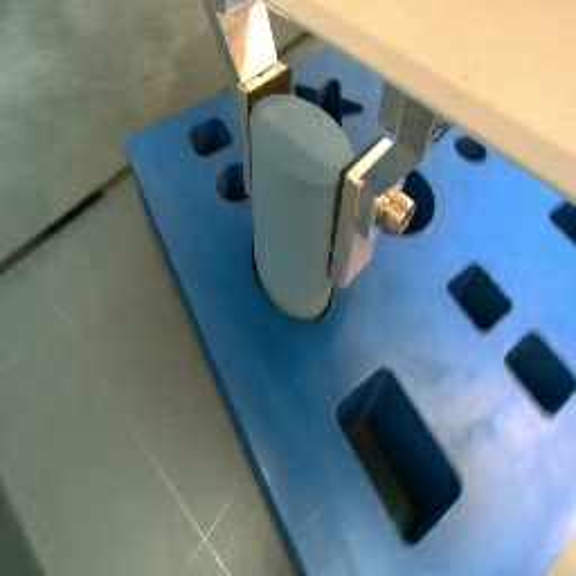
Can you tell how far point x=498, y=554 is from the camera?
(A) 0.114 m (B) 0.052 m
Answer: A
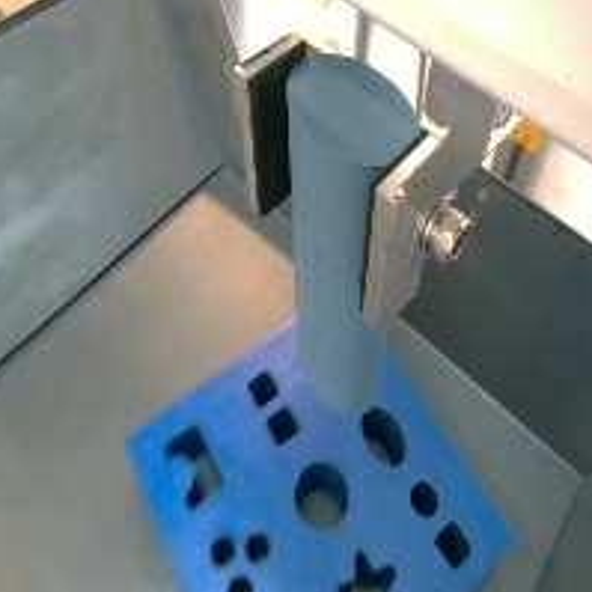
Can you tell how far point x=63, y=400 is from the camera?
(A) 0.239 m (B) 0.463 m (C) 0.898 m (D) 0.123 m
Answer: B
